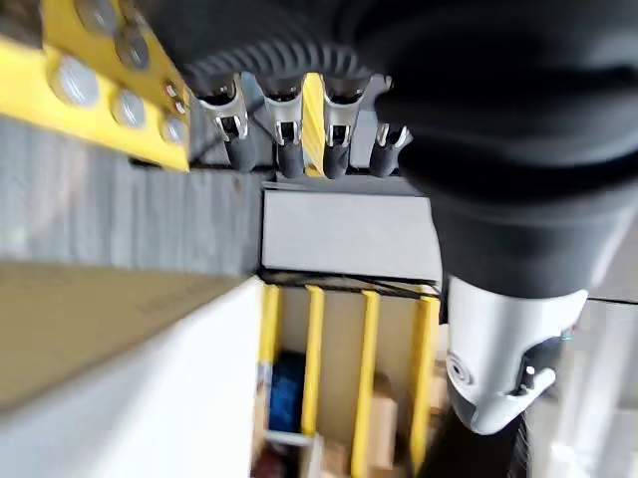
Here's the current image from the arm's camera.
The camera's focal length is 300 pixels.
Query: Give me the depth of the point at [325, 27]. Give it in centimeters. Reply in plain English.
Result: About 5.2cm.
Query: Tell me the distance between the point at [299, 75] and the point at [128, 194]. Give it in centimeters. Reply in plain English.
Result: Close to 84.4cm.
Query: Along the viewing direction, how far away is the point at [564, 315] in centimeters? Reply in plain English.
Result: 8.5cm.
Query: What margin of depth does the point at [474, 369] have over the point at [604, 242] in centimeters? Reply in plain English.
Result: The point at [474, 369] sits 5.1cm further back.
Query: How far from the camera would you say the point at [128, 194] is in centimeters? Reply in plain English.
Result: 74.9cm.
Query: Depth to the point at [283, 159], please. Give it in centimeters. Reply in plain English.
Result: About 16.1cm.
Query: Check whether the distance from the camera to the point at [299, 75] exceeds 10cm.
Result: nope
